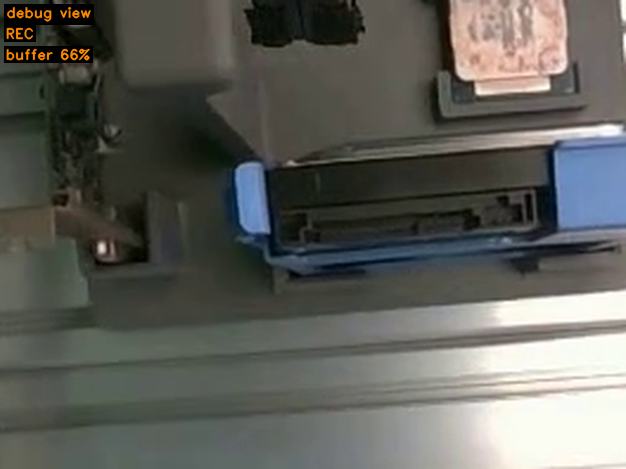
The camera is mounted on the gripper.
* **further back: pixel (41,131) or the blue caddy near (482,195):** pixel (41,131)
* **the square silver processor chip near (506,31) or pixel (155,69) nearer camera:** pixel (155,69)
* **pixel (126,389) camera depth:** 37.7 cm
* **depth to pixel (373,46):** 37.2 cm
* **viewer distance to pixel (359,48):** 37.2 cm
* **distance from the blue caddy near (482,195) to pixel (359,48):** 16.8 cm
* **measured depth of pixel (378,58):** 37.1 cm
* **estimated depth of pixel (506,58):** 35.5 cm
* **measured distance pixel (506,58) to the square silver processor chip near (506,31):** 1.0 cm
